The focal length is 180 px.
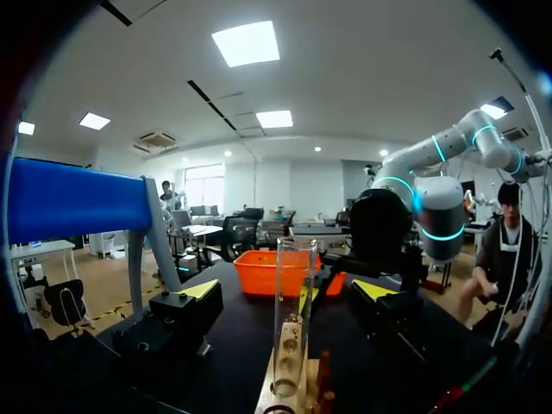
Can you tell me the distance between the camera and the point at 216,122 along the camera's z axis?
2912 mm

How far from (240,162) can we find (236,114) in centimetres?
267.2

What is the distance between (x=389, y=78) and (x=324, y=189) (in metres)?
3.83

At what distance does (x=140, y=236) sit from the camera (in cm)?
20.4

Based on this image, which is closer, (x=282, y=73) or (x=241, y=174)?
(x=282, y=73)

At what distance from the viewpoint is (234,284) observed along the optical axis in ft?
1.67

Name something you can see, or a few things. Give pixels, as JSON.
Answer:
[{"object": "tube", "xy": [291, 319]}]

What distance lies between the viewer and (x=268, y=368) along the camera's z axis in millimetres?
190

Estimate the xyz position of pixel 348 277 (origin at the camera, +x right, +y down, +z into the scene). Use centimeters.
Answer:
(21.2, 20.7, 57.4)

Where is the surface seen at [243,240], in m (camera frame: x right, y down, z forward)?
(-0.502, 0.289, 2.162)

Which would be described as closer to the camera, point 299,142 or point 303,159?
point 299,142

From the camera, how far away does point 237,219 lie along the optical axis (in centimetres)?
201.2

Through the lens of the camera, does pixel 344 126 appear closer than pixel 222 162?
Yes

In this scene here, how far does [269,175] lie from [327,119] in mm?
2688

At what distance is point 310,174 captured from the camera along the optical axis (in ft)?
17.31

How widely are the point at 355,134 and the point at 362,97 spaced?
1.42m

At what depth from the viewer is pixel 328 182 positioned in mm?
5257

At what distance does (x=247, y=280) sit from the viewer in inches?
17.59
